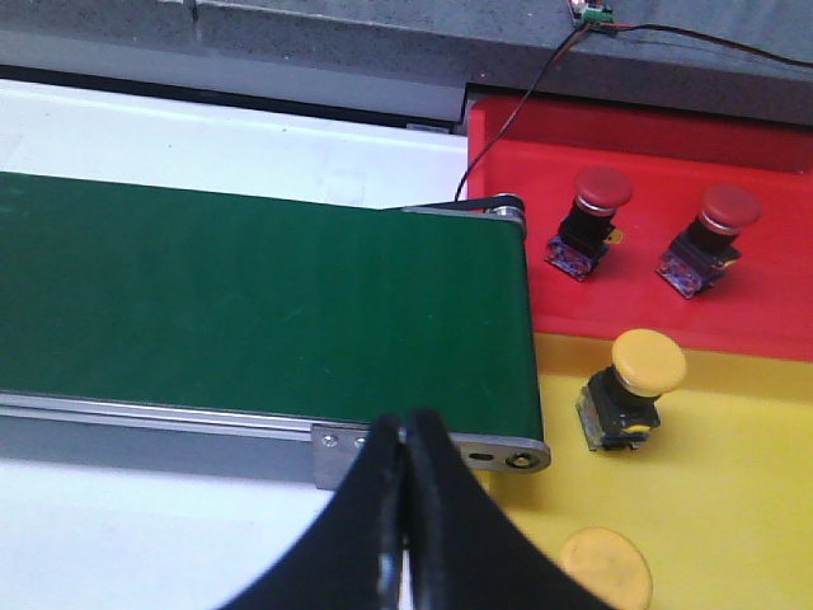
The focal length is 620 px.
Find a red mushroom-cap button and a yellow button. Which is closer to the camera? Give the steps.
Red mushroom-cap button: pixel (602, 187), depth: about 40.7 cm
Yellow button: pixel (648, 361), depth: about 32.0 cm
Compare the depths: 32.0 < 40.7
Closer: yellow button
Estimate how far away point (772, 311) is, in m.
0.451
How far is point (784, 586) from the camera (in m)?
0.325
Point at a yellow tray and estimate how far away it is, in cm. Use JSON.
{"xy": [713, 498], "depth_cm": 35.5}
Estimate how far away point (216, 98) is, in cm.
56.1
